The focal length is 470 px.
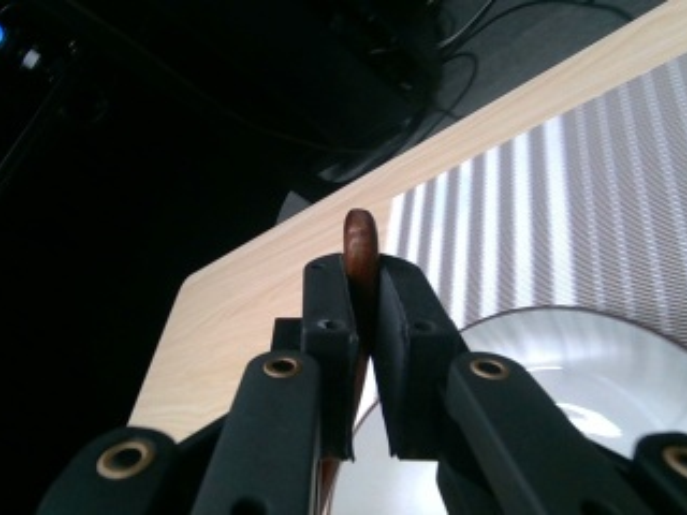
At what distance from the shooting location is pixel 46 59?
1176mm

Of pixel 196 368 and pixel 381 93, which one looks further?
pixel 381 93

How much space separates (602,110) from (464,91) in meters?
1.381

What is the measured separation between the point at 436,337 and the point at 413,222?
0.311 metres

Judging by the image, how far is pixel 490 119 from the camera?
1.213 ft

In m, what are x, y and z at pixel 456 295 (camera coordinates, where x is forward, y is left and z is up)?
(0.312, -0.073, -0.025)

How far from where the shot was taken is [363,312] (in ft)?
0.337

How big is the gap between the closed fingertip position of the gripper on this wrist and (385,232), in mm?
294

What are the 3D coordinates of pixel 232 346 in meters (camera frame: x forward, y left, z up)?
(0.521, 0.126, -0.101)

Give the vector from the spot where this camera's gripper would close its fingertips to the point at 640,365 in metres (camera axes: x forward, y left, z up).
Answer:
(0.080, -0.117, -0.034)

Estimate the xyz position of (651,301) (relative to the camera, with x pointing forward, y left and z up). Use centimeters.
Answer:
(22.3, -14.1, -2.0)

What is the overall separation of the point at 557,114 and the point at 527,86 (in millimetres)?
49

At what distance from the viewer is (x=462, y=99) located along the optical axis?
5.138 feet

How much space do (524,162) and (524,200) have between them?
33 mm

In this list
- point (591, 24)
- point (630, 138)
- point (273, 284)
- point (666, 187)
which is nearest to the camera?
point (666, 187)

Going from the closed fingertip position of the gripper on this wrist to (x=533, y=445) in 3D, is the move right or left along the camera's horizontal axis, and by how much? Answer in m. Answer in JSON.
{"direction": "right", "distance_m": 0.021}

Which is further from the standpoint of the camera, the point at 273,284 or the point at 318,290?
the point at 273,284

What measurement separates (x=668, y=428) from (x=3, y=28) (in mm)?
1498

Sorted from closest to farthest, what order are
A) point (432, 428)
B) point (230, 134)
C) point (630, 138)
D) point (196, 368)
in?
point (432, 428), point (630, 138), point (196, 368), point (230, 134)

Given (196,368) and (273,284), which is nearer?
(273,284)

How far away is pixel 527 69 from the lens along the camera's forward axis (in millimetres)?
1397

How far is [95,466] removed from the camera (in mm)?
51

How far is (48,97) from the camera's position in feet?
3.799

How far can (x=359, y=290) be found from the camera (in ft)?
0.335

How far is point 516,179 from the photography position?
1.053 ft

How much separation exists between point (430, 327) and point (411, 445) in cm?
2.0

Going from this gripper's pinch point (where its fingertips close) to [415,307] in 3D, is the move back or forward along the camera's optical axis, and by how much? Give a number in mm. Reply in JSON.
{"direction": "back", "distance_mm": 28}
